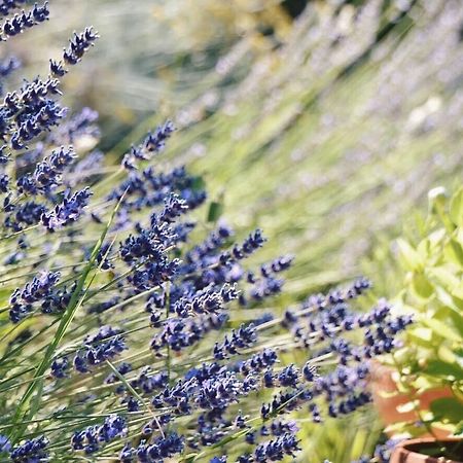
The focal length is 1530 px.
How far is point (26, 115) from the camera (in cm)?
116.9
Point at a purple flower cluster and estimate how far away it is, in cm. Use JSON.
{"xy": [99, 434], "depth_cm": 108.9}
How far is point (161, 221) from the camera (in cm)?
115.7
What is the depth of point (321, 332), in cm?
131.8
